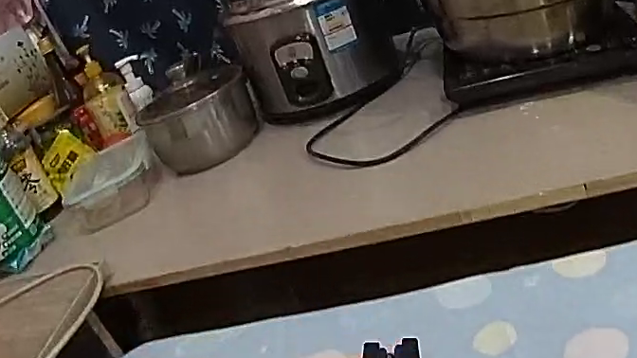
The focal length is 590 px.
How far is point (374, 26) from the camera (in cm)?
86.2
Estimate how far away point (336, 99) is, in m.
0.863
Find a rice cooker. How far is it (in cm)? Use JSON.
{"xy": [305, 26], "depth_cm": 80.2}
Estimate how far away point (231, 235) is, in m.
0.678
